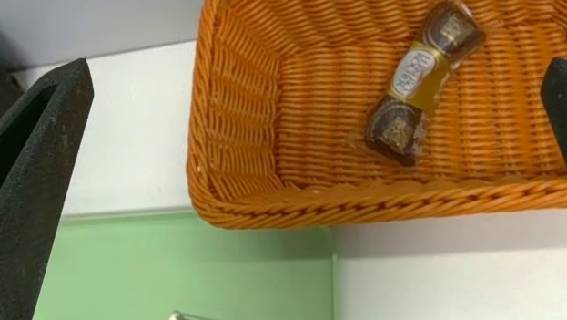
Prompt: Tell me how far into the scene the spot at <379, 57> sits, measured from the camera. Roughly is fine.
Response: Depth: 47 cm.

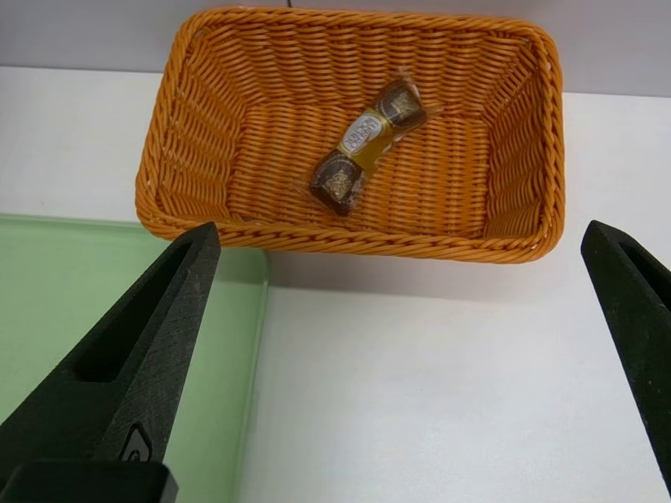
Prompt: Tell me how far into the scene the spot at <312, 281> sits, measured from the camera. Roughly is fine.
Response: Depth: 40 cm.

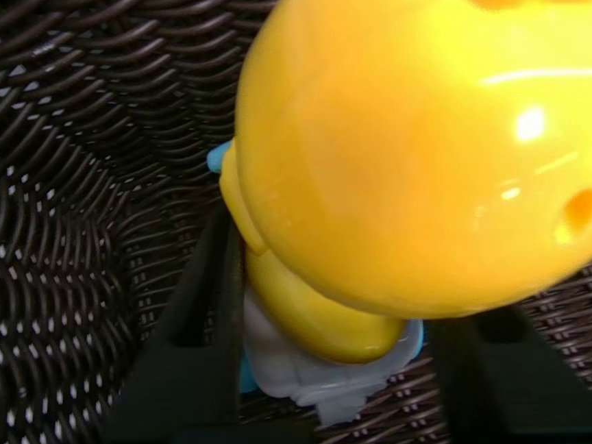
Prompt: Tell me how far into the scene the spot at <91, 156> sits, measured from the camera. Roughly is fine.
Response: Depth: 15 cm.

